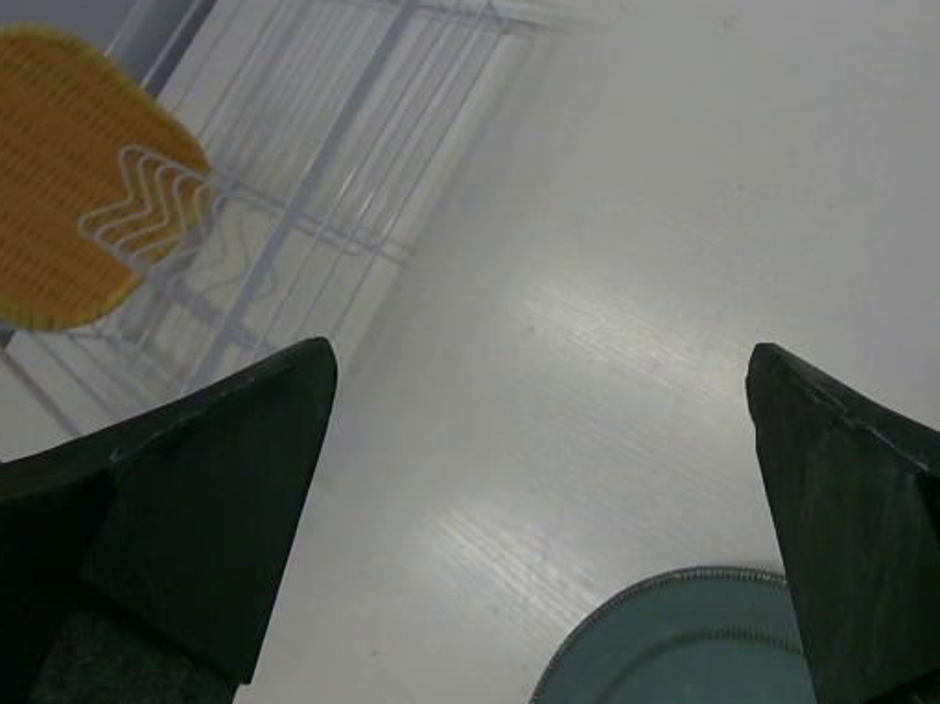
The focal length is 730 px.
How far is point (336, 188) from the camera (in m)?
0.577
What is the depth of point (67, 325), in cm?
57.0
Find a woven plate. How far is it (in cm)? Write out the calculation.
Location: (52, 113)
Edge pixels: (83, 43), (83, 323)
Span in the image = 323 − 43 = 280 px
Actual span ≈ 21.9 cm
Distance = focal length × actual span ÷ span in the image = 730 × 21.9 ÷ 280 = 57.1 cm
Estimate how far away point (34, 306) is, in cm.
55.1
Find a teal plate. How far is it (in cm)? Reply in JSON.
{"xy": [693, 640], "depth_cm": 34.0}
